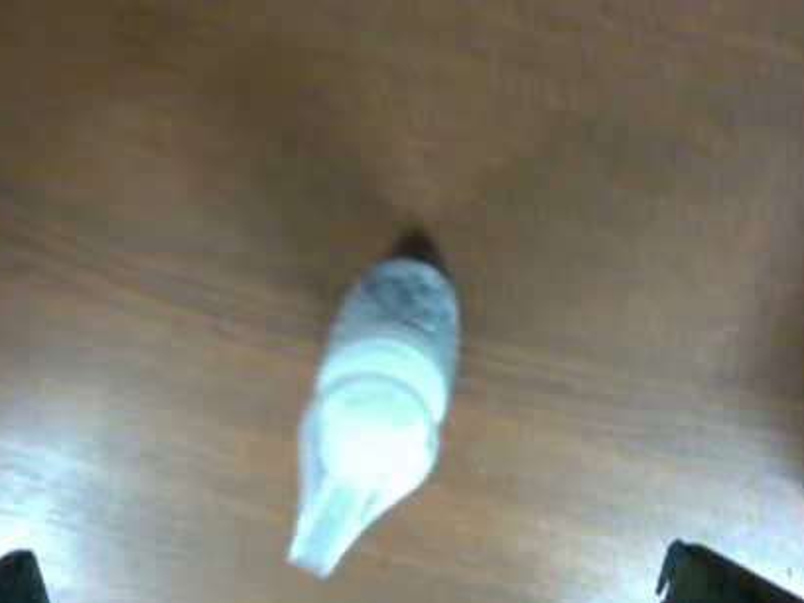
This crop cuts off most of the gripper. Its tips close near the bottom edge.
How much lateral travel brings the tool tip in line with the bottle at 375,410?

Right by 0.4 centimeters.

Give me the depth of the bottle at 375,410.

Roughly 17.0 centimeters.

